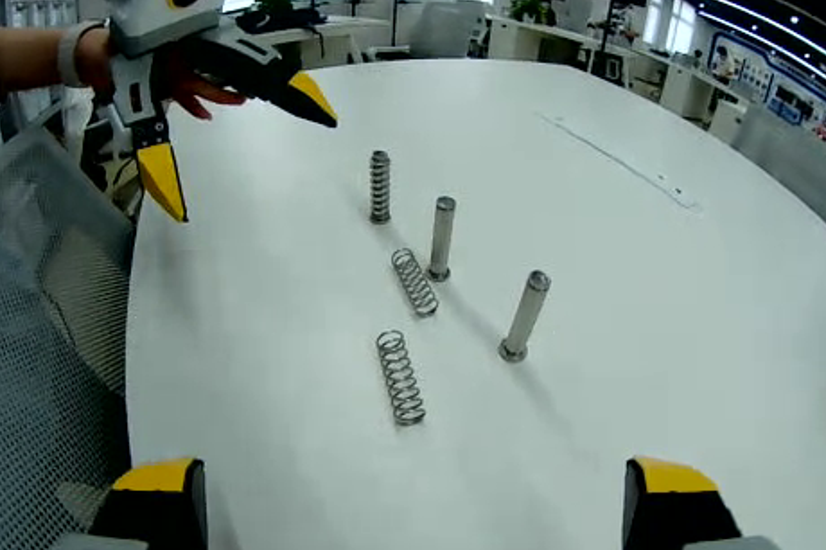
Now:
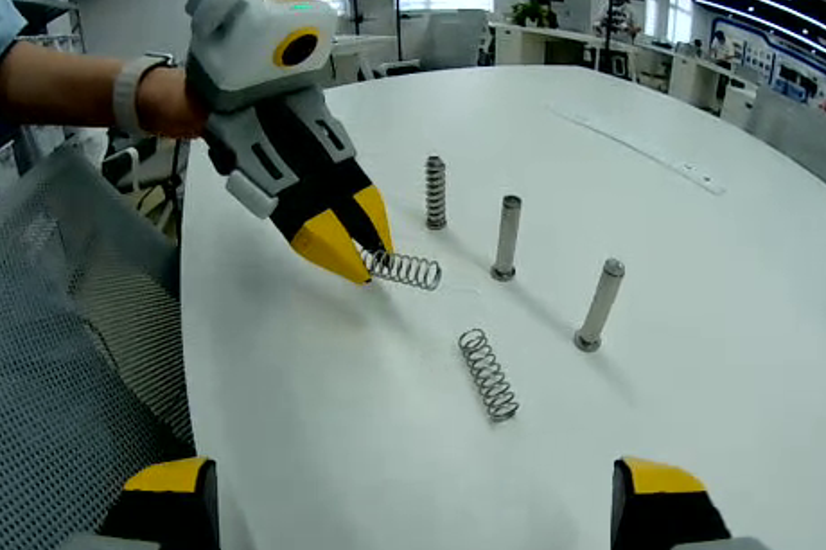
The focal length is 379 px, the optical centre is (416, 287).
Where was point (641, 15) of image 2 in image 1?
[642, 21]
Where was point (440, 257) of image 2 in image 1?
[377, 253]
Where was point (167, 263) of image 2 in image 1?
[122, 240]
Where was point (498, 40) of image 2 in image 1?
[493, 33]
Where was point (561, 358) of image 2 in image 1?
[482, 366]
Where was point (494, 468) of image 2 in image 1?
[395, 472]
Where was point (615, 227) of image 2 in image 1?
[567, 234]
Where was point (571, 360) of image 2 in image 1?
[493, 369]
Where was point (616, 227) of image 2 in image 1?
[569, 234]
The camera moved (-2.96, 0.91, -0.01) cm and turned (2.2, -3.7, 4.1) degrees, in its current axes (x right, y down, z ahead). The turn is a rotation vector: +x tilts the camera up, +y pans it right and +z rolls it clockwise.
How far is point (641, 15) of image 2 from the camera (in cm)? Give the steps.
Match in image 1: (642, 21)
Lens distortion: too large to triangulate
Depth ≈ 369.0 cm
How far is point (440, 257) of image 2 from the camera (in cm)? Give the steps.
Match in image 1: (377, 253)
Lens distortion: small
Without the rotation = (377, 253) rotated by (-2.2, 3.7, -4.1) degrees = (400, 270)
Disparity in x = 400 - 440 = -40 px
Pixels from centre = 400 - 416 = -16 px
Depth = (focal length * move right - pixels from centre * move ahead) / disparity = (379 * (-2.96) - (-16) * (-0.01)) / (-40) = (-1121.84 - 0.16) / (-40) = -1122 / (-40) = 28.1 cm
